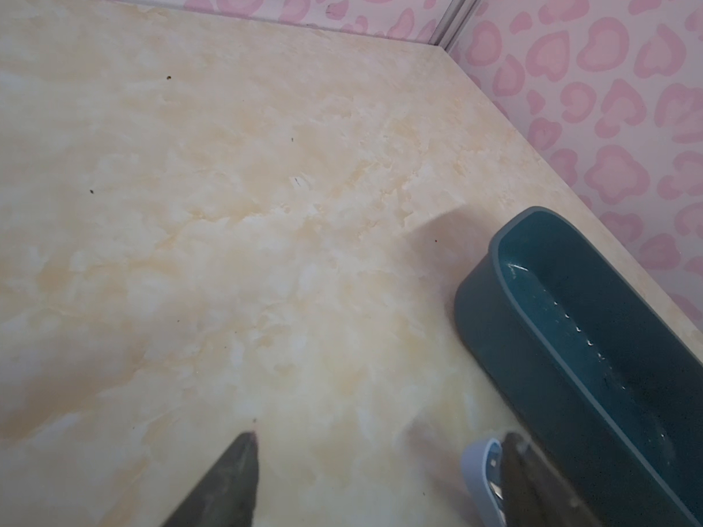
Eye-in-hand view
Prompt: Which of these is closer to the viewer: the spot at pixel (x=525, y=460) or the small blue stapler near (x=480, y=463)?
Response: spot at pixel (x=525, y=460)

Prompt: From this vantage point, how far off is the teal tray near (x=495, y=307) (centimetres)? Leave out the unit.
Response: 26.2

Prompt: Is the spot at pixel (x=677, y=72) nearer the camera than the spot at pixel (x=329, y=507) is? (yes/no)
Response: No

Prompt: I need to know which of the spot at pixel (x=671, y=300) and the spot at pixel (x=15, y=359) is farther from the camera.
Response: spot at pixel (x=671, y=300)

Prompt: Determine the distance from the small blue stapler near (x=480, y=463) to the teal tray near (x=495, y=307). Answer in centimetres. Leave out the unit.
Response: 9.6

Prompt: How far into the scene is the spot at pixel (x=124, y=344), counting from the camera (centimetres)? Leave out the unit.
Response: 20.1

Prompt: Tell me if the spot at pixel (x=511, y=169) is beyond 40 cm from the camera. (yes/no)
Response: Yes

